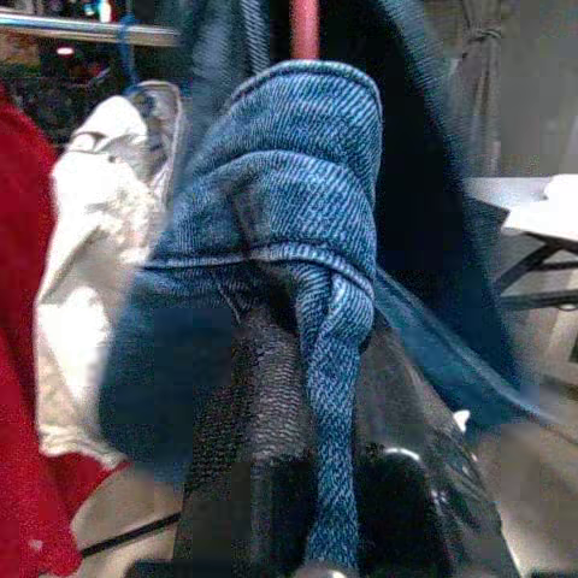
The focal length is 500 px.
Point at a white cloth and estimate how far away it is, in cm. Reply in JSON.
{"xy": [110, 175], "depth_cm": 49.3}
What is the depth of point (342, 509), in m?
0.062
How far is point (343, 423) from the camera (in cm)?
6.4
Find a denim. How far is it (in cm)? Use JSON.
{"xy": [271, 219], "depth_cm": 7.7}
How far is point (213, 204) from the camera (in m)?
0.090
